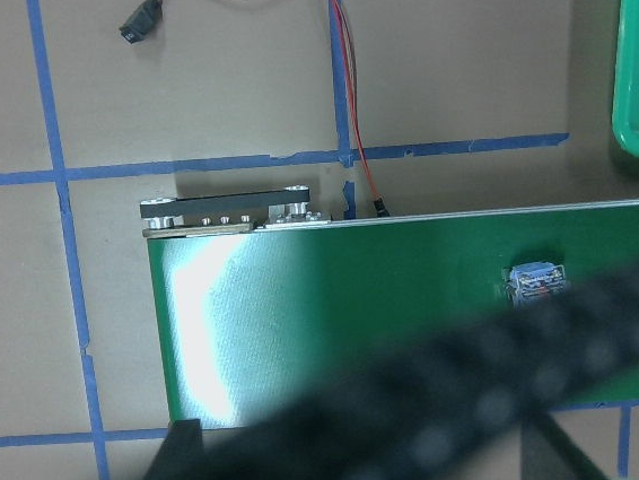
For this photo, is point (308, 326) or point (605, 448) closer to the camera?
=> point (308, 326)
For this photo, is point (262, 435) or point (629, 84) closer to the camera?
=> point (262, 435)
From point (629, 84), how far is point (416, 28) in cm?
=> 16.9
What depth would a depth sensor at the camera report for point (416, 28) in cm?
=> 41.9
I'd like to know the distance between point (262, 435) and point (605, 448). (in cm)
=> 44.8
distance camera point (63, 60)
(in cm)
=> 42.1
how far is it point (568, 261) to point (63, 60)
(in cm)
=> 42.1
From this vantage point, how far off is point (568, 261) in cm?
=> 38.0
